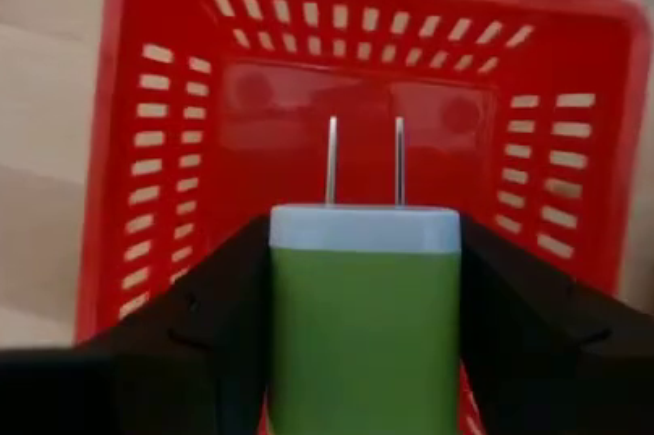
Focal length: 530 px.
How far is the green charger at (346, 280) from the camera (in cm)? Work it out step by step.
Actual span ≈ 3.0 cm
Edge pixels: (274, 280), (458, 280)
Span in the image = 458 − 274 = 184 px
Distance = focal length × actual span ÷ span in the image = 530 × 3.0 ÷ 184 = 8.6 cm
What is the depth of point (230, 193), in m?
0.168
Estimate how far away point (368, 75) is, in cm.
16.3
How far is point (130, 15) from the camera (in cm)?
12.0
